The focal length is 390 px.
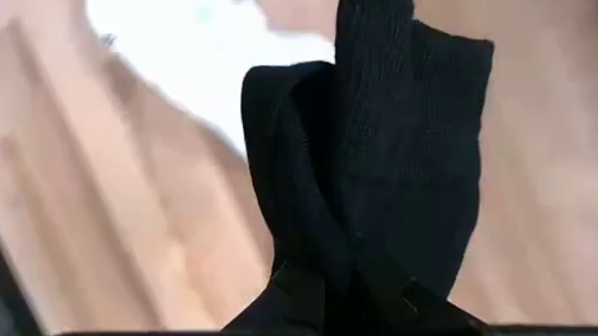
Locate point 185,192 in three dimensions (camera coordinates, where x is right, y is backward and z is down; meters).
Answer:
(-0.082, -0.278, 0.018)

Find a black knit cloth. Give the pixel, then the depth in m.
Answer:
(385, 180), 0.118 m

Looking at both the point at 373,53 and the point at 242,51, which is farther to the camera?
the point at 242,51

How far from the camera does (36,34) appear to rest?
282mm

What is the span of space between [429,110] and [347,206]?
0.052m

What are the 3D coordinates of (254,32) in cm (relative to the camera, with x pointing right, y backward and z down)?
(-3.0, -25.5, -8.9)

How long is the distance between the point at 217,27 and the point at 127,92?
0.275 feet

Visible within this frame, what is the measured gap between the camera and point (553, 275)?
0.254m

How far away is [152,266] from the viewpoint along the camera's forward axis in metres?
0.286

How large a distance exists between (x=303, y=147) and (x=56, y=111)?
0.259 m

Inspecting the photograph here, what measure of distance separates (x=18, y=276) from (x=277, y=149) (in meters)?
0.306

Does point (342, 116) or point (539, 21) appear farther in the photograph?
point (539, 21)

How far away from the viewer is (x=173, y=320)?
0.942ft

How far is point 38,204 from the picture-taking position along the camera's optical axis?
0.292m

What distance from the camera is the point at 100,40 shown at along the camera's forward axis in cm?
27.7

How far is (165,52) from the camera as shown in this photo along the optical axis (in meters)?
0.256

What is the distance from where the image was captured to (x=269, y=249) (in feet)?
0.897
